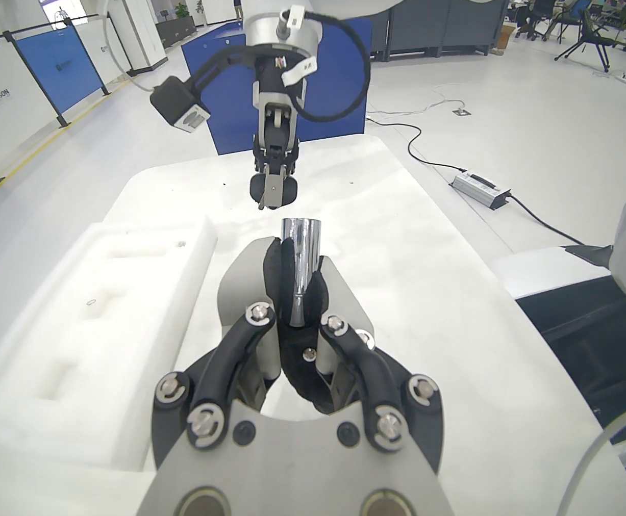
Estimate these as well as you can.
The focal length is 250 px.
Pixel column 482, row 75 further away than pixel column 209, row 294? Yes.
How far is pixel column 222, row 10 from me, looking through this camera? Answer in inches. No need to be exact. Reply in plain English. The depth is 200 in.
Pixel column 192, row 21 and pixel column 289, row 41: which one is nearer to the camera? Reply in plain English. Should be pixel column 289, row 41.
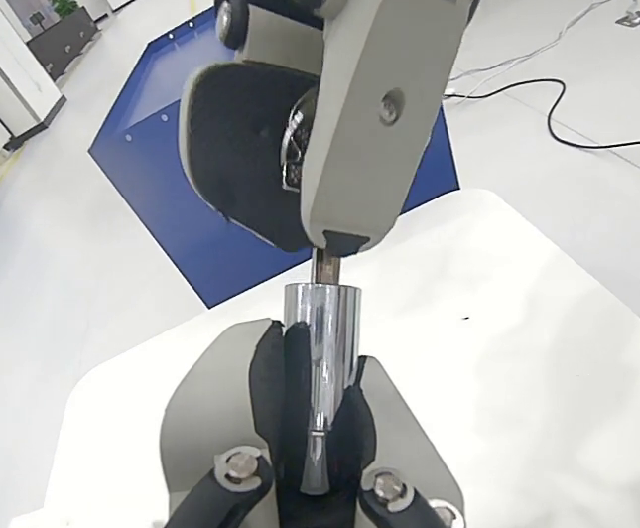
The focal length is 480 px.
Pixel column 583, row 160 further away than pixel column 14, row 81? No.
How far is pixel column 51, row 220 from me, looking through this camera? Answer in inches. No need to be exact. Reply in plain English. The depth is 132 in.
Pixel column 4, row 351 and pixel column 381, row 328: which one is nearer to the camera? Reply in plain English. Should be pixel column 381, row 328.
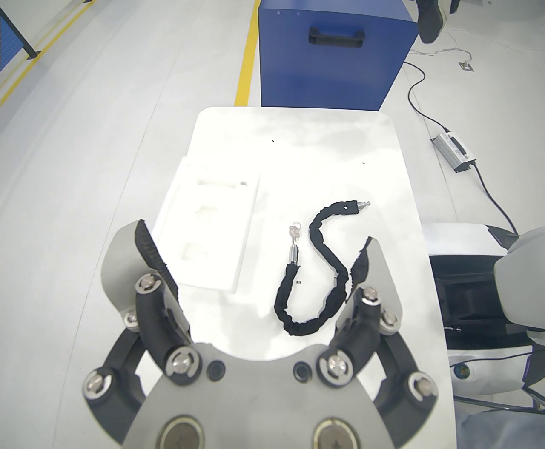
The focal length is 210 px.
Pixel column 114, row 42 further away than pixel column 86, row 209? Yes.
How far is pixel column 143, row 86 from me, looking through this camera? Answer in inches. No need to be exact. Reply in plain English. The depth is 64 in.
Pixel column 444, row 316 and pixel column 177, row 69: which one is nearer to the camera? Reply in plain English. Should be pixel column 444, row 316.
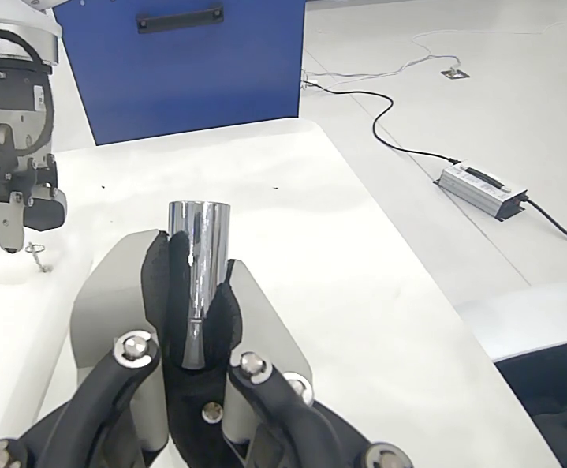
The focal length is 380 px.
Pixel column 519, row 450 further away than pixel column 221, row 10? No.
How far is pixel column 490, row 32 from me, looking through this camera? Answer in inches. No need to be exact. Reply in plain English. The depth is 126 in.
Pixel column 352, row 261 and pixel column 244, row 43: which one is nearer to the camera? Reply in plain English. Should be pixel column 352, row 261.
